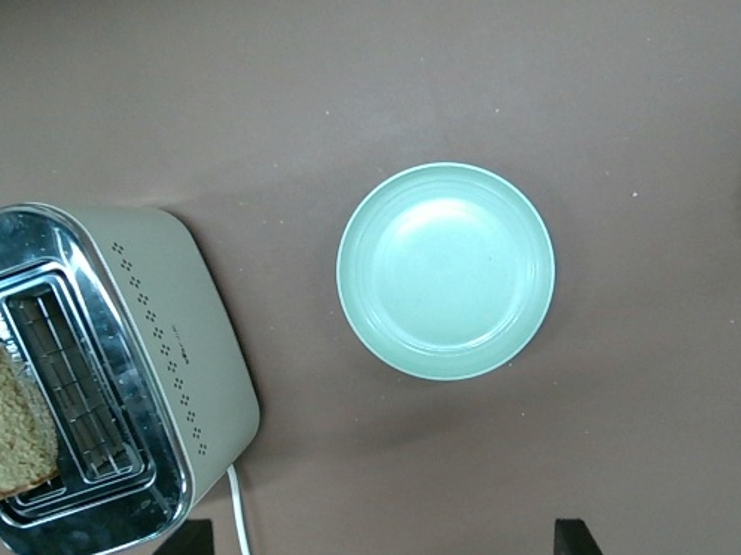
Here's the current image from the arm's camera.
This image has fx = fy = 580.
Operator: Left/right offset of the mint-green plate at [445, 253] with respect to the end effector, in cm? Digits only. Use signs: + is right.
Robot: +3.1
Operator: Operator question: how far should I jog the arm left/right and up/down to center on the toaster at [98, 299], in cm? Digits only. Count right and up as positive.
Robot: [-20.3, +5.2]
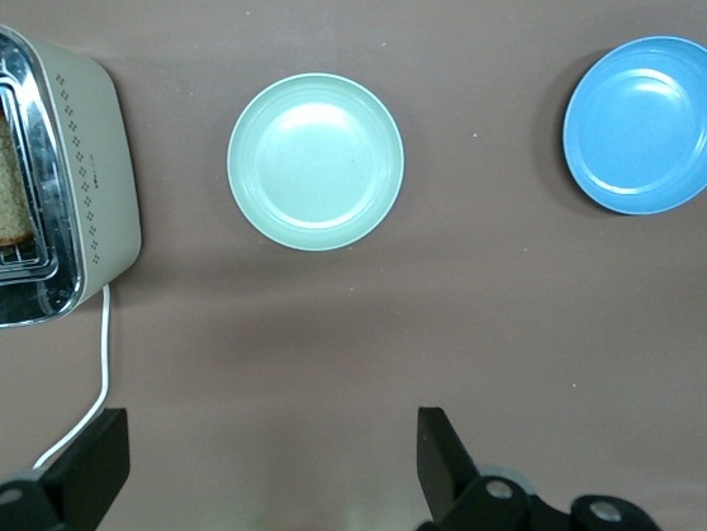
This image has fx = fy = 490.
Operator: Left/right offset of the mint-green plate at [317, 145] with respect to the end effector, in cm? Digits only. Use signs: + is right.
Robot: +2.3
